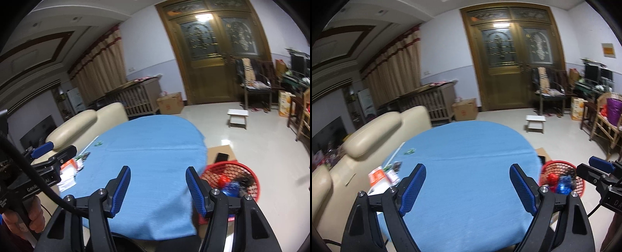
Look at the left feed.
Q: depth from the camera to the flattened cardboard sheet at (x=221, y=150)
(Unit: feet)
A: 2.1
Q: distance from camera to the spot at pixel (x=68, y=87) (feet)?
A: 11.9
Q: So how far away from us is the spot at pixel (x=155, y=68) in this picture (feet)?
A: 8.1
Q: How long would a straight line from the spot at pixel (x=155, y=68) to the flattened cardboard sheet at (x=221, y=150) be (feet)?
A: 8.3
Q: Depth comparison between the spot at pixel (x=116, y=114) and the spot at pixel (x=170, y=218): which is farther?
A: spot at pixel (x=116, y=114)
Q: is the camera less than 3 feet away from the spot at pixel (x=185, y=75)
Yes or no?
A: No
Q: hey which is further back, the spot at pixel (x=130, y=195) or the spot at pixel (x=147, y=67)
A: spot at pixel (x=147, y=67)
